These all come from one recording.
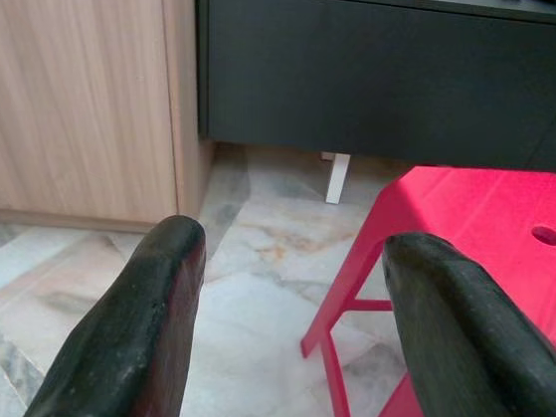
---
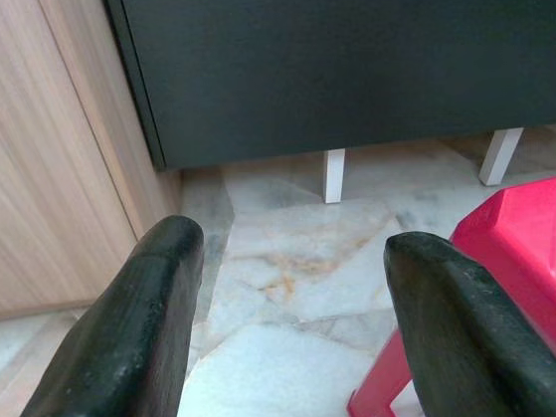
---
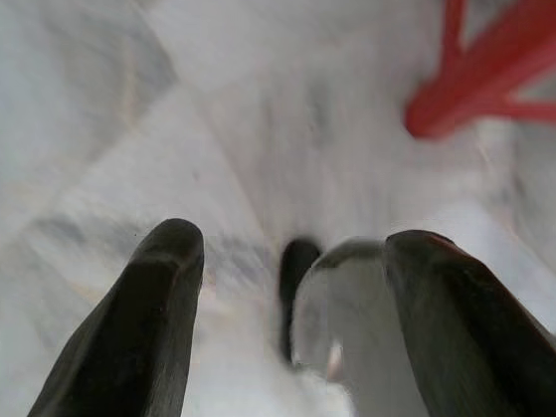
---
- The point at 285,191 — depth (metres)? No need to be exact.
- about 0.64m
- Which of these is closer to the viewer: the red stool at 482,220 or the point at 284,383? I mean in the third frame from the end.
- the red stool at 482,220
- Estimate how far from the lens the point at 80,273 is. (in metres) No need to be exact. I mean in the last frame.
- about 0.62m
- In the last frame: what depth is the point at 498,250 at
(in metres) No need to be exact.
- about 0.64m
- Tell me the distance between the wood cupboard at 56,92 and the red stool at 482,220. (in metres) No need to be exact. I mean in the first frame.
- about 0.69m
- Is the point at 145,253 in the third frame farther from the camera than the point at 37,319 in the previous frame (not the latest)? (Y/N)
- N
